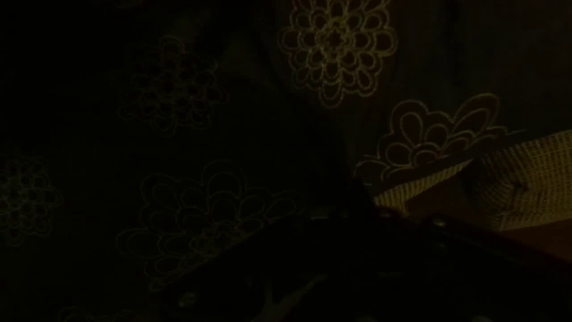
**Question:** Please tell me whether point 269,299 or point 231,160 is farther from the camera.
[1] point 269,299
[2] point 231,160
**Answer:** [2] point 231,160

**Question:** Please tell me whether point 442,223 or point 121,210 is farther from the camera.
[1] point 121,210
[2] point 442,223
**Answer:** [1] point 121,210

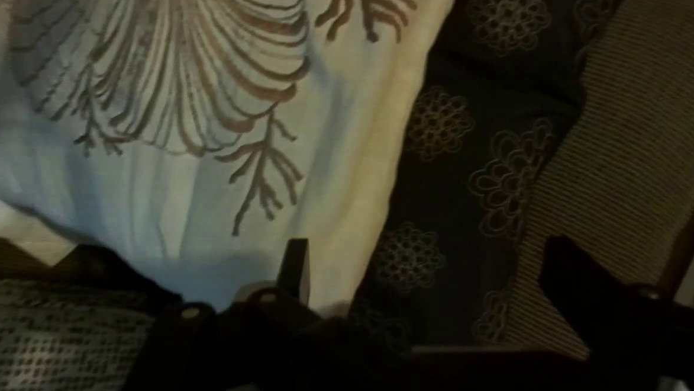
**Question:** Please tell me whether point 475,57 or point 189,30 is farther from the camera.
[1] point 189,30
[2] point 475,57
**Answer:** [2] point 475,57

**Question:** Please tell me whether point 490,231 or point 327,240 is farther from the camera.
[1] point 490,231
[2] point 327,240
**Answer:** [1] point 490,231

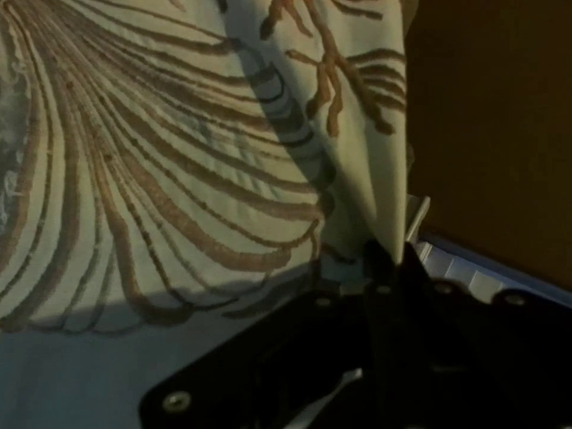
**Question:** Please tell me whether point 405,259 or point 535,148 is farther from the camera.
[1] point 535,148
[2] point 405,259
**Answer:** [1] point 535,148

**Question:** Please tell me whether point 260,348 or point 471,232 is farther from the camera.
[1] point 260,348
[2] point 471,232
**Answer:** [2] point 471,232

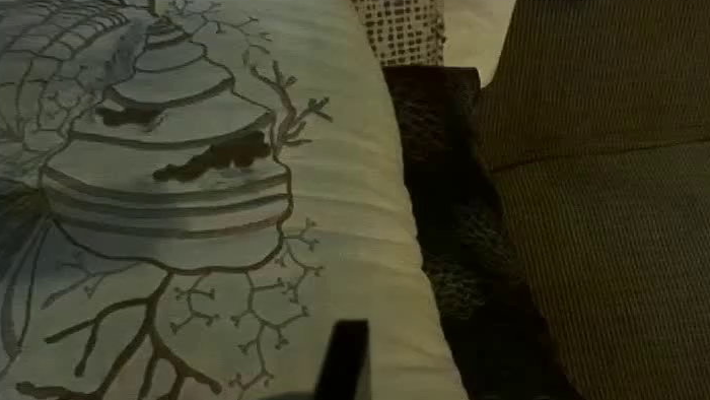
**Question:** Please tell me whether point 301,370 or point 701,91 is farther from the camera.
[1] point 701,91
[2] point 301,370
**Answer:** [1] point 701,91

